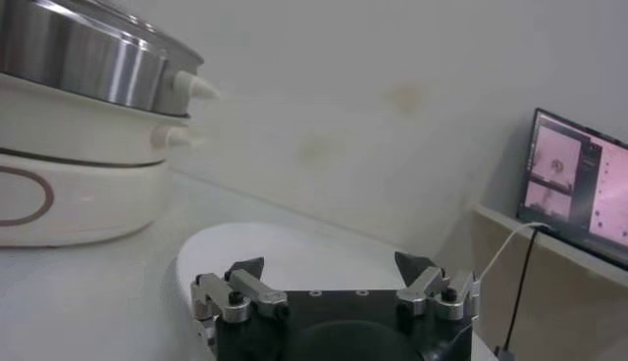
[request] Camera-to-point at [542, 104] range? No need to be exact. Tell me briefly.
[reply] Around 745mm.
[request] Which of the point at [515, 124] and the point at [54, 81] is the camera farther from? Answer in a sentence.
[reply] The point at [515, 124] is the more distant one.
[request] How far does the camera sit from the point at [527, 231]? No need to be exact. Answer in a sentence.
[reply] I'd say 586mm.
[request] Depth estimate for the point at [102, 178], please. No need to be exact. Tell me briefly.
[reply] Maybe 309mm.
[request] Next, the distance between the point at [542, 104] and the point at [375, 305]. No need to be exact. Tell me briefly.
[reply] About 811mm, straight-line.
